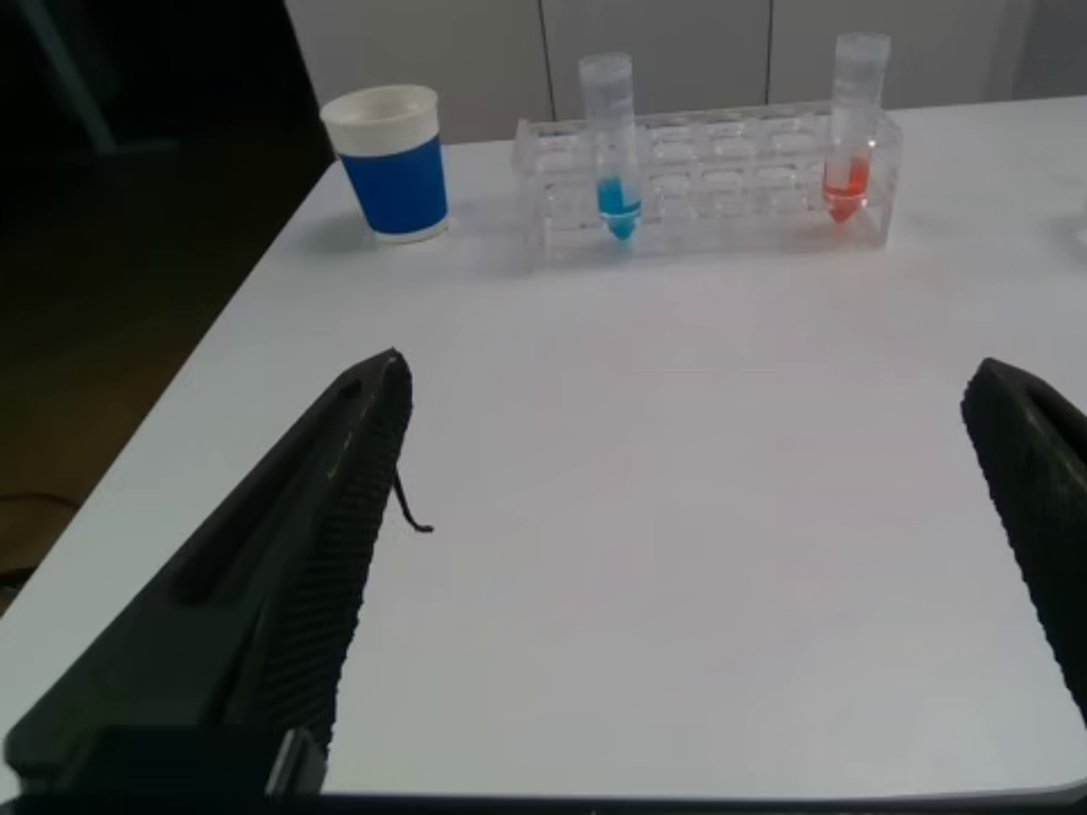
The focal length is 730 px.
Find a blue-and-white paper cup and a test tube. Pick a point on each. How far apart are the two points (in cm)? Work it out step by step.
Blue-and-white paper cup: at (383, 123), depth ~ 46.7 cm
Test tube: at (603, 66), depth ~ 44.2 cm
Difference across the image ~ 14.3 cm
Depth difference = 46.7 - 44.2 = 2.5 cm
Distance = sqrt(difference across the image**2 + depth difference**2) = sqrt(14.3**2 + 2.5**2) = 14.5 cm
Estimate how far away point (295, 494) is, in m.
0.09
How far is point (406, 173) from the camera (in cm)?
49.2
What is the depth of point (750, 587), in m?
0.29
